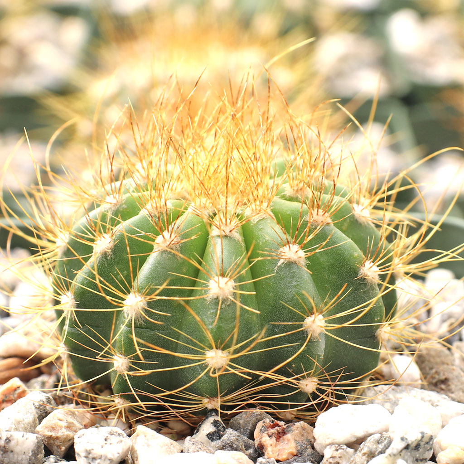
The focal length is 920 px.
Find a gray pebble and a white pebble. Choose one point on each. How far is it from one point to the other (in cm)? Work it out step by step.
Gray pebble: at (248, 422), depth ≈ 14.3 cm
White pebble: at (349, 424), depth ≈ 13.7 cm
Offset across the image ≈ 1.5 cm
Depth offset = 14.3 - 13.7 = 0.6 cm
Total distance = √(offset across the image² + depth offset²) = √(1.5² + 0.6²) = 1.6 cm
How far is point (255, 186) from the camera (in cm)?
14.4
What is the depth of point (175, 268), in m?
0.139
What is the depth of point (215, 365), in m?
0.136
